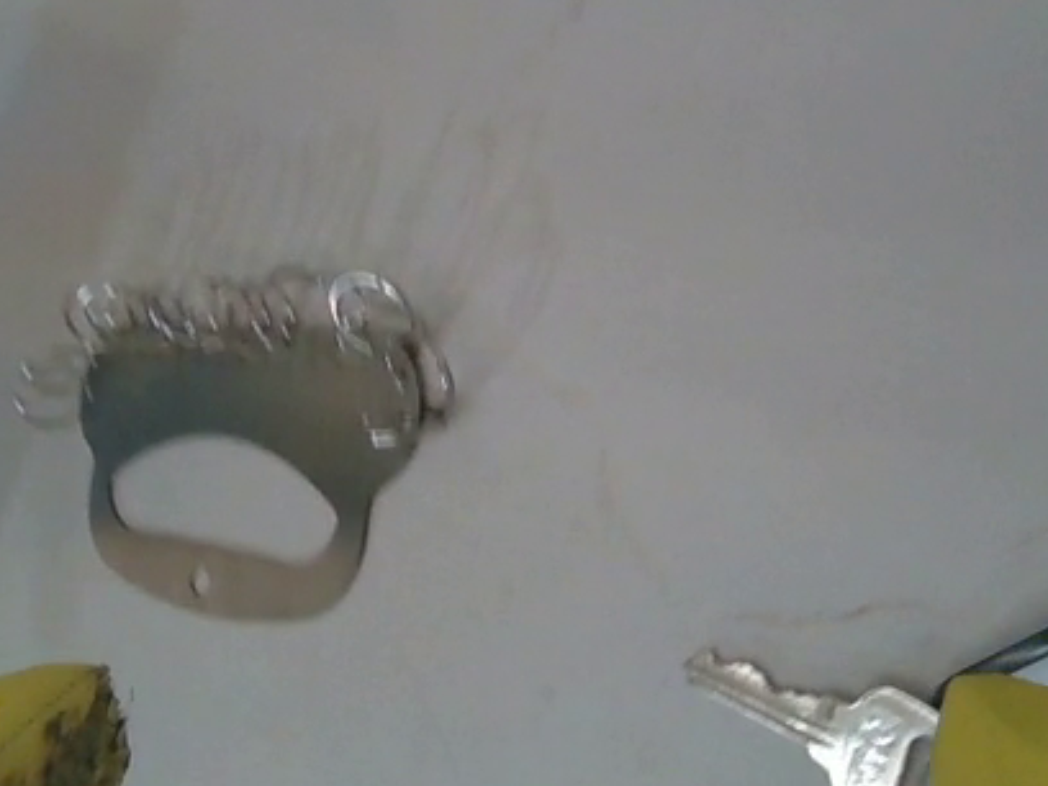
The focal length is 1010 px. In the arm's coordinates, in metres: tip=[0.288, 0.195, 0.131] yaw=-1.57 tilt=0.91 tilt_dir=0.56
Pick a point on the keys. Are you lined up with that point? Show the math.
Keys: pixel (854, 738)
Spot straight below the gripper: (872, 678)
Error right in the picture ≈ -0.004 m
Error up in the picture ≈ -0.011 m
Picture right, in the arm's axes = (cos(yaw), sin(yaw)) = (cos(-1.57), sin(-1.57)) = (0.001, -1.000)
Picture up, in the arm's axes = (-sin(yaw), cos(yaw)) = (1.000, 0.001)
Move = error right × picture right + error up × picture up = -0.004 × (0.001, -1.000) + (-0.011) × (1.000, 0.001) = (-0.011, 0.004) m
Goal = tip + move = (0.288, 0.195) + (-0.011, 0.004) = (0.277, 0.199) m
Length of the move = √((-0.011)² + 0.004²) = 0.012 m
Lined up (within 0.02 m)? 0.012 < 0.02, so yes
